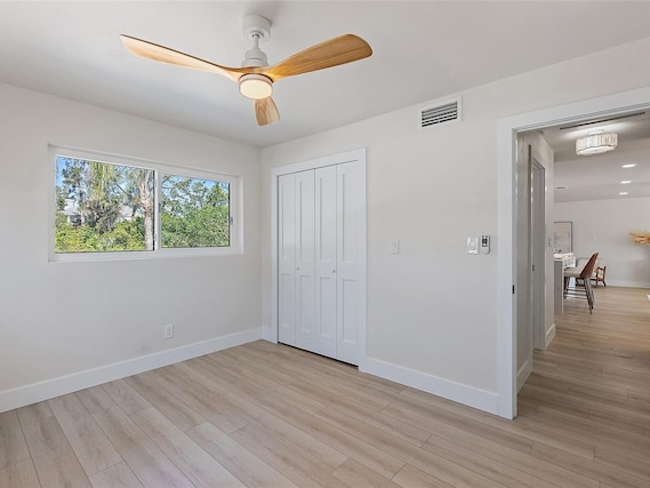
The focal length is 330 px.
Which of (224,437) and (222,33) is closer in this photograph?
(222,33)

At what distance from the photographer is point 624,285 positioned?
8.98 meters

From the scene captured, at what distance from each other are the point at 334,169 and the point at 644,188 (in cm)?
846

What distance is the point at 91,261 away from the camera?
2750 mm

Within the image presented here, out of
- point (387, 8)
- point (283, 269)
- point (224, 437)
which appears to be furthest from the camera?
point (283, 269)

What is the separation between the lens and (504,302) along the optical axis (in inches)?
94.1

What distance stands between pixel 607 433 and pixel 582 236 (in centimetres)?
928

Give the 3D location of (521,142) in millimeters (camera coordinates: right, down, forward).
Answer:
(1638, -851, 2815)

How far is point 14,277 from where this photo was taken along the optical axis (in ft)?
7.69

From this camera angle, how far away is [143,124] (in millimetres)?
3038

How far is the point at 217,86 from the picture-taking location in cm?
236

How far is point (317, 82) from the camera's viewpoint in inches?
92.9

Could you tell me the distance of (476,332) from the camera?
8.30 ft

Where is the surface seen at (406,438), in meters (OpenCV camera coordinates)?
(0.51, 1.23, 2.11)

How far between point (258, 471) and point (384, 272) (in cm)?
183

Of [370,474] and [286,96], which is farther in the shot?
[286,96]

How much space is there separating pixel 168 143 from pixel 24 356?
2153mm

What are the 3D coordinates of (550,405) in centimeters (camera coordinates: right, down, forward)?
(171, 123, 258)

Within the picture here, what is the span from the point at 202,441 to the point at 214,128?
9.09 feet

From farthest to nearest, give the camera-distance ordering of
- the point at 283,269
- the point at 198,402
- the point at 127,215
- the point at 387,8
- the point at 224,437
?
the point at 283,269 → the point at 127,215 → the point at 198,402 → the point at 224,437 → the point at 387,8

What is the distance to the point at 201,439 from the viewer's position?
2.06 metres

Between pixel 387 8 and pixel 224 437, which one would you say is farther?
pixel 224 437

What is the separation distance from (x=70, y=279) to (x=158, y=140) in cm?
149
